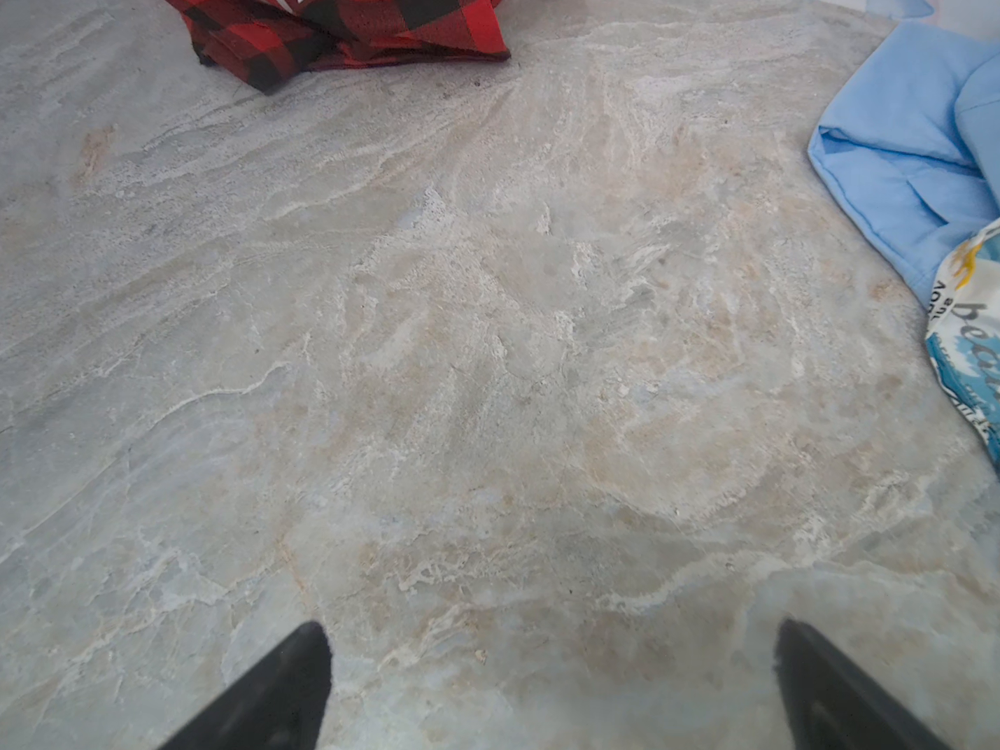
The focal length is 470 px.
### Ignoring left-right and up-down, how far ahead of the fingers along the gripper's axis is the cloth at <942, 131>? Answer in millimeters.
317mm

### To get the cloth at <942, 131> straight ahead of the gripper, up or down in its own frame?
up

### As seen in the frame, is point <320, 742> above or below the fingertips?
below

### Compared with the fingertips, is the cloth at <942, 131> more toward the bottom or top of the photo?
top

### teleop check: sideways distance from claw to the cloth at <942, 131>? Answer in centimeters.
right by 28.4cm

